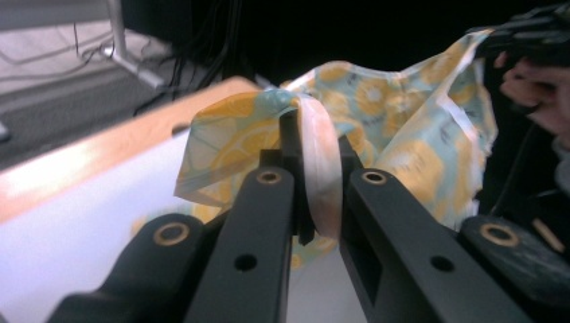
Input: Depth ordering question: the bag at pixel (x=316, y=155) in front of the spot at pixel (x=170, y=170) relative to the camera? Answer yes or no.
Output: Yes
Input: Quick one: depth of the spot at pixel (x=125, y=73)? Reply in plain English.
Output: Measured from the camera, the spot at pixel (x=125, y=73) is 181.5 centimeters away.
Input: How much extra distance from the camera does the spot at pixel (x=110, y=62) have compared with the spot at pixel (x=269, y=222)? Reply in plain English.
Output: Along the depth axis, the spot at pixel (x=110, y=62) lies beyond the spot at pixel (x=269, y=222) by 180.4 centimeters.
Input: In this photo, does the spot at pixel (x=184, y=240) lie less than 3 centimeters from the point the shot was taken from? Answer yes or no.
Output: No
